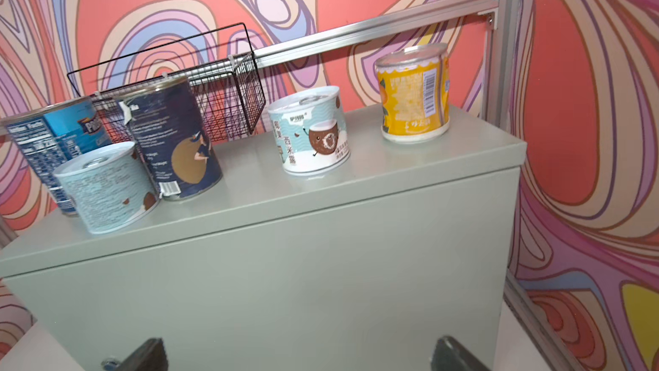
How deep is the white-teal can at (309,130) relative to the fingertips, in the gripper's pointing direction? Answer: Approx. 7.7 inches
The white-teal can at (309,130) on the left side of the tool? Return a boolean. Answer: False
